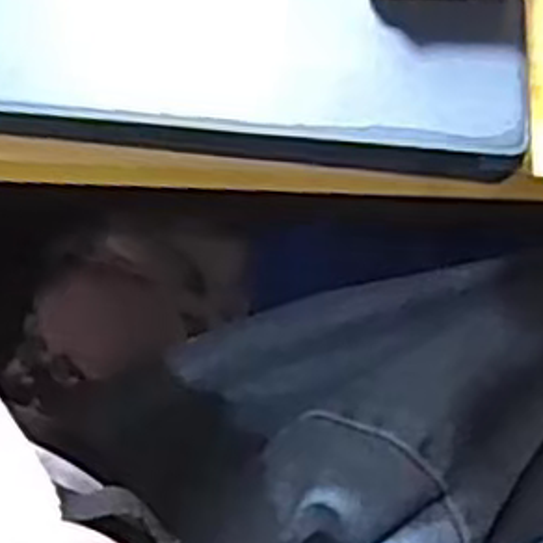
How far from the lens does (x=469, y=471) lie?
45.8cm

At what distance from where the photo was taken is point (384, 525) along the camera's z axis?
449 mm

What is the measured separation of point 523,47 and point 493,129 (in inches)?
1.40

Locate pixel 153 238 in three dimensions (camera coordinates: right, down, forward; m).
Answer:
(-0.103, -0.029, 1.051)

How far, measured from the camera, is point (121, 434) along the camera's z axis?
49.1 centimetres

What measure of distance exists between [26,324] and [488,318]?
0.66 metres

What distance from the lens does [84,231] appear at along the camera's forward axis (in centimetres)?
105.8

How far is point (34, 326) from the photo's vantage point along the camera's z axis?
1.08m

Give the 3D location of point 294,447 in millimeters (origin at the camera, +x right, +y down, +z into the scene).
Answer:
(9, 67, 465)

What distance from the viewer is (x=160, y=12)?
16.40 inches

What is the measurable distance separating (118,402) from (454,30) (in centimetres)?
20.3

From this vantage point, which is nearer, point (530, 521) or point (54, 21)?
point (54, 21)

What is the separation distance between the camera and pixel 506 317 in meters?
0.49

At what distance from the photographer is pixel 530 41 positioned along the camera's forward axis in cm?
41.8

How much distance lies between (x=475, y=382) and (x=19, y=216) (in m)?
0.65

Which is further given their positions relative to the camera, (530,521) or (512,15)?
(530,521)

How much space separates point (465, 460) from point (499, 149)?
133 mm

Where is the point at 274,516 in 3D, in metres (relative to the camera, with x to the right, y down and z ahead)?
(0.001, 0.090, 0.450)

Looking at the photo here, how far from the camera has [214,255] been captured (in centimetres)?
104.9

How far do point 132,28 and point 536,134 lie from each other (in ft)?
0.46
